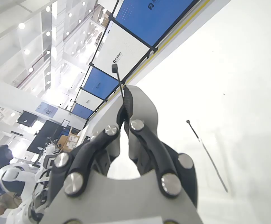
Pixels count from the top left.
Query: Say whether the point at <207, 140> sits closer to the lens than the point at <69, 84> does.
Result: Yes
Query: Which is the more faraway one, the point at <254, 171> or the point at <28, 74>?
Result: The point at <28, 74>
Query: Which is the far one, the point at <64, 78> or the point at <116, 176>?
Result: The point at <64, 78>
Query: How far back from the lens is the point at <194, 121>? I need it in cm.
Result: 27.2 cm
